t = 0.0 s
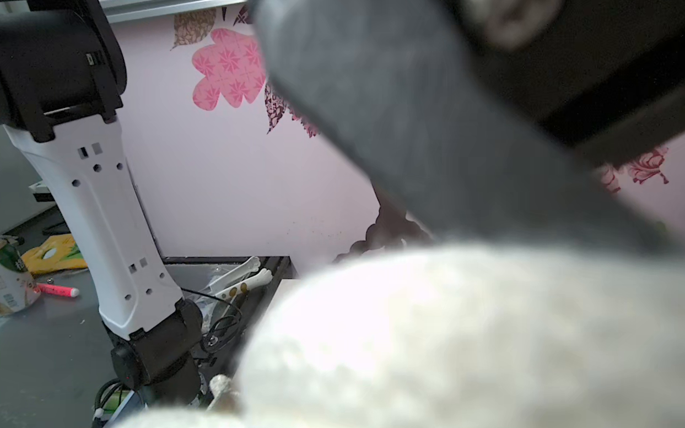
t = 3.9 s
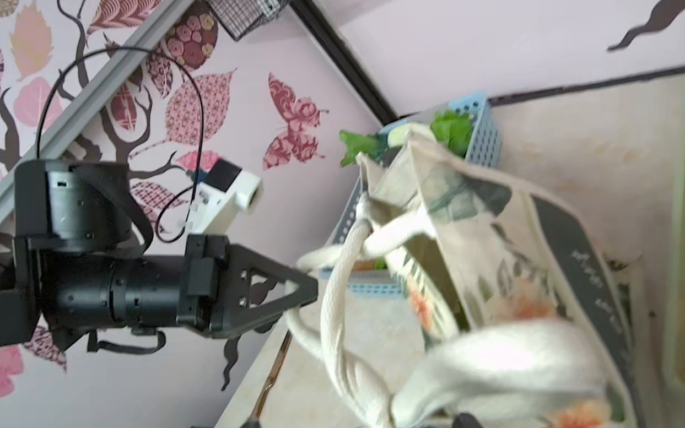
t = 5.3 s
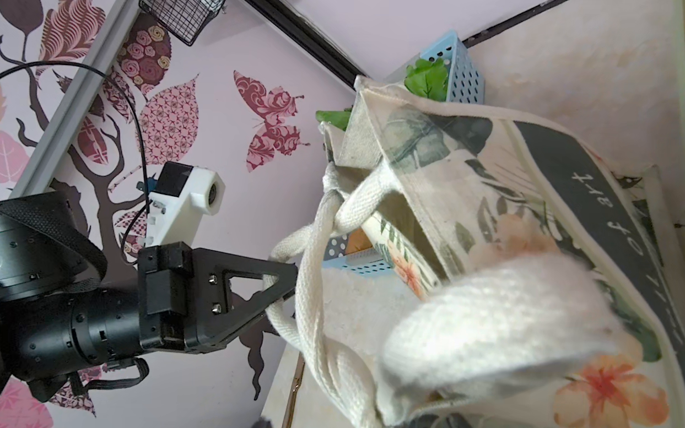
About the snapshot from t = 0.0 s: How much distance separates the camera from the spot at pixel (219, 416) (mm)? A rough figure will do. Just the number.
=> 61
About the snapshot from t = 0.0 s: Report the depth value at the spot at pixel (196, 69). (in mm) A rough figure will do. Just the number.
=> 619
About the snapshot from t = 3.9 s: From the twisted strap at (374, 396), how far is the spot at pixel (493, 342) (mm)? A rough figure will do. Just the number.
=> 89
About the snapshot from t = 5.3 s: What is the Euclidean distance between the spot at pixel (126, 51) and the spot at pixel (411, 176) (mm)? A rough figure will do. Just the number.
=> 620
